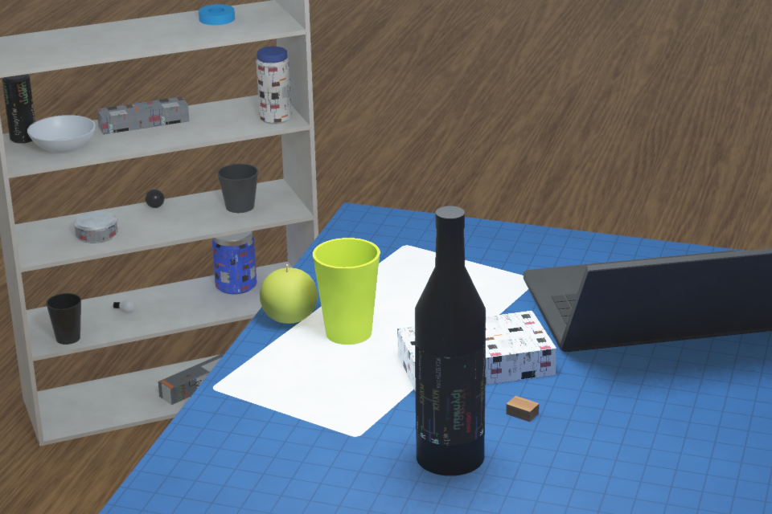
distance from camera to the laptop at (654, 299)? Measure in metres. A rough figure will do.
2.0 metres
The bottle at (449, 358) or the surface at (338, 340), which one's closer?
the bottle at (449, 358)
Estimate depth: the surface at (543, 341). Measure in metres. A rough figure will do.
2.0 metres
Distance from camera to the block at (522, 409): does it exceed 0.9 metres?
yep
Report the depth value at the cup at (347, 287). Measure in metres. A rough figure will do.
2.0 metres
